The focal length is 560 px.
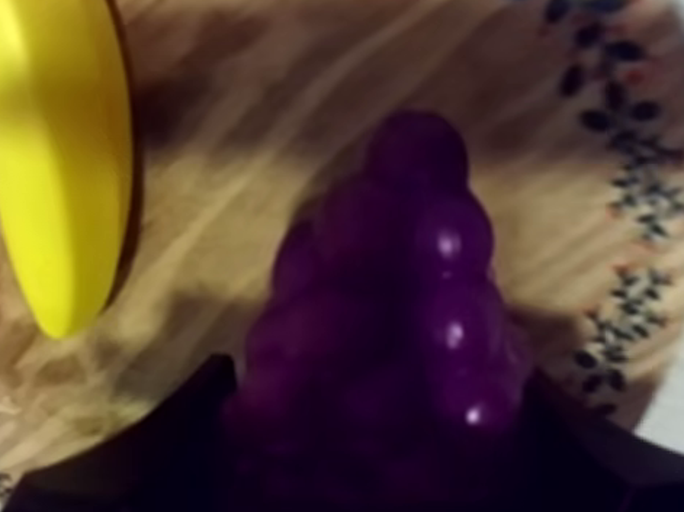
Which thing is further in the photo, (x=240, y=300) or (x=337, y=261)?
(x=240, y=300)

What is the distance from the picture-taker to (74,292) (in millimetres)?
129

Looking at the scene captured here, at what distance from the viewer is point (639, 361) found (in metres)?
0.140

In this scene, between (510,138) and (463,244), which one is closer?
(463,244)

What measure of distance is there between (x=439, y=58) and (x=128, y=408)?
0.152 metres

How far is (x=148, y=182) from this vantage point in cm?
14.6

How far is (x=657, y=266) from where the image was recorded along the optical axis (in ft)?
0.420

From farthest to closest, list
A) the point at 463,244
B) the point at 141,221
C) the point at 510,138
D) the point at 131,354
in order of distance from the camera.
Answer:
the point at 131,354, the point at 141,221, the point at 510,138, the point at 463,244

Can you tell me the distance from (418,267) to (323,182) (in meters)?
0.051

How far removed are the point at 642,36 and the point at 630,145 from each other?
2.6 cm

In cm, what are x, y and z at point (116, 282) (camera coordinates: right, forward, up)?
(-6.9, 16.2, -0.8)

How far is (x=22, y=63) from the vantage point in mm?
97

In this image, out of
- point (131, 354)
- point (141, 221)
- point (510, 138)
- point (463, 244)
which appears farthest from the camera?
point (131, 354)

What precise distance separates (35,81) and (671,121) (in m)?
0.140

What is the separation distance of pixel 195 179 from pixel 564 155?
93 millimetres

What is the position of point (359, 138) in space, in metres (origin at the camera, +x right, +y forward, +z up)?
(0.004, 0.134, 0.028)

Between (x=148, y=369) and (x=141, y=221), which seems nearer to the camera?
(x=141, y=221)

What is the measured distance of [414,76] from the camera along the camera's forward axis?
0.407 ft

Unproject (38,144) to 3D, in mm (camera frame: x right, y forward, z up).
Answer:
(-64, 104, 23)

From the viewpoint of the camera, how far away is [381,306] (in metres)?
0.095

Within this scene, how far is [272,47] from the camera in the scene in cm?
12.6

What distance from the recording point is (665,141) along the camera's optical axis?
0.115m

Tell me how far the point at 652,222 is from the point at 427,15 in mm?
74
